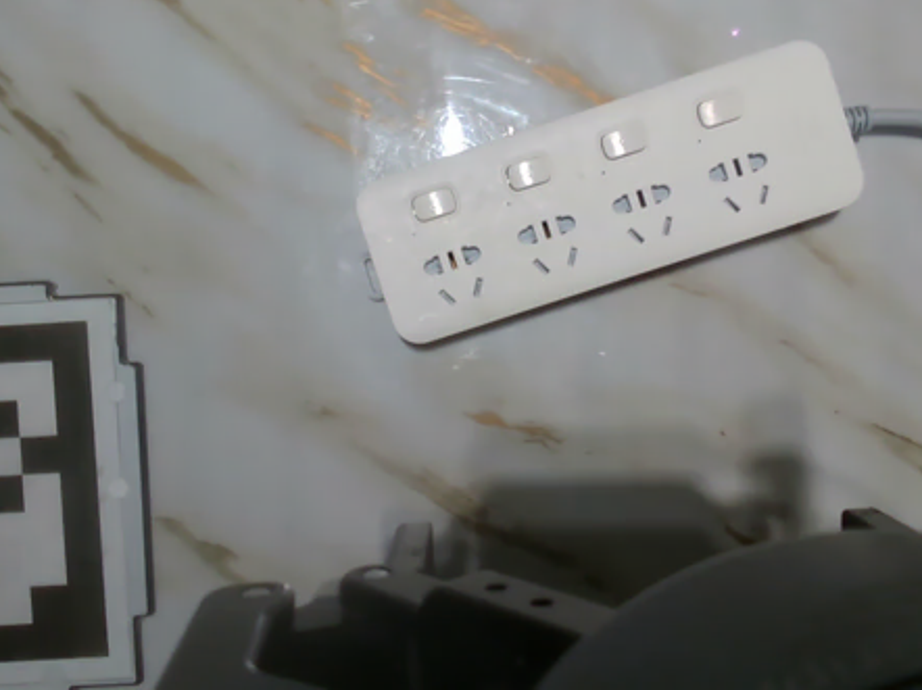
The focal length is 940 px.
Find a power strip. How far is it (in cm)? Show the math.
Location: (683, 169)
Edges: (376, 268), (843, 117)
Span in the image = sqrt((843 - 376)^2 + (268 - 117)^2) = 491 px
True span: about 20.5 cm
Distance from the camera = focal length * true span / span in the image = 940 * 20.5 / 491 = 39.2 cm
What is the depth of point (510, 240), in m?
0.399
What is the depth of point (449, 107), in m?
0.425
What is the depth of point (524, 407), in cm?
42.7
